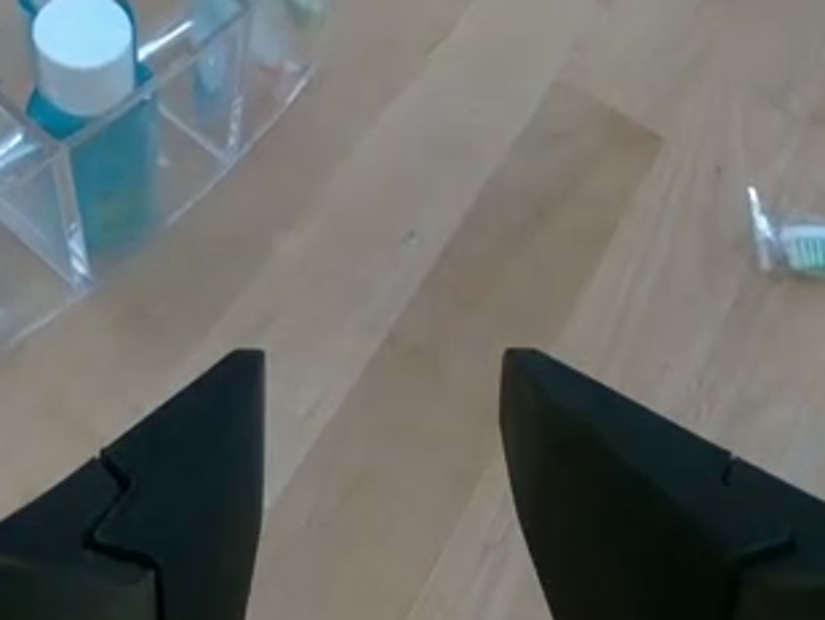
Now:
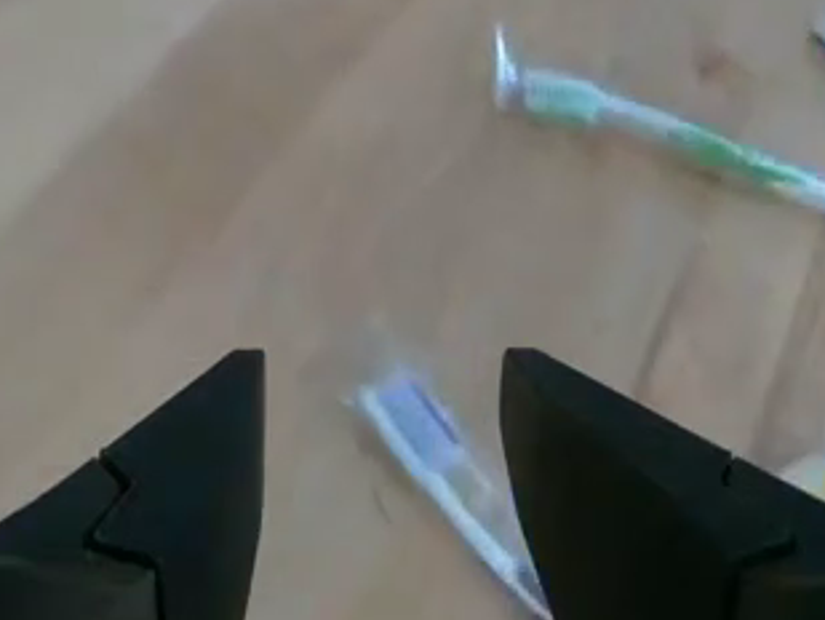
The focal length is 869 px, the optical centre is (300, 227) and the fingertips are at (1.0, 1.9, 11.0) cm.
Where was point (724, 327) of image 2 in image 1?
out of view
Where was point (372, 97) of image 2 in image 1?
[633, 275]
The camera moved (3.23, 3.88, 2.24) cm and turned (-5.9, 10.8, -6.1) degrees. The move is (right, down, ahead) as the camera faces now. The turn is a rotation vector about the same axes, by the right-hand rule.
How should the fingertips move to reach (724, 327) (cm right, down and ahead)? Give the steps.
Match in image 1: out of view, so can't triangulate
Depth by eye: about 30.9 cm
Right of the camera = (x - centre x) * depth / focal length = (724 - 300) * 30.9 / 869 = 15.1 cm
Down from the camera = (y - centre y) * depth / focal length = (327 - 227) * 30.9 / 869 = 3.6 cm
Offset = (right, down, depth) - fingertips = (15.1, 3.6, 30.9) - (1.0, 1.9, 11.0) = (14.1, 1.7, 19.9) cm
Between the fingers? no
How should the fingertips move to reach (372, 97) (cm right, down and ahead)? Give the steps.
Match in image 1: (633, 275)
Lens distortion: small
With the camera's turn undone = (633, 275) rotated by (5.9, -10.8, 6.1) degrees = (454, 210)
Shift in y = 210 - 97 = 113 px
Pixels from centre = 210 - 227 = -17 px
Depth = (focal length * move down - pixels from centre * move ahead) / shift = (869 * 3.88 - (-17) * 2.24) / 113 = (3371.72 - (-38.08)) / 113 = 3409.8 / 113 = 30.2 cm
Right of the camera = (x - centre x) * depth / focal length = (372 - 300) * 30.2 / 869 = 2.5 cm
Down from the camera = (y - centre y) * depth / focal length = (97 - 227) * 30.2 / 869 = -4.5 cm
Offset = (right, down, depth) - fingertips = (2.5, -4.5, 30.2) - (1.0, 1.9, 11.0) = (1.5, -6.4, 19.2) cm
Between the fingers? no
